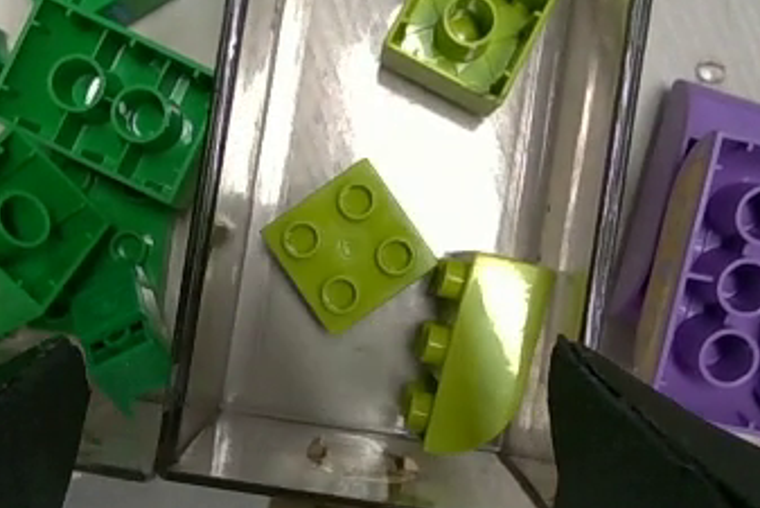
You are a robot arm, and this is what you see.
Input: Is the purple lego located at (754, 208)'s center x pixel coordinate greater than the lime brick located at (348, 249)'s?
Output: yes
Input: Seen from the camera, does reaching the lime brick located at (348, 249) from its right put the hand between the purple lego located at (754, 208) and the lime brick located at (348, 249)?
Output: yes
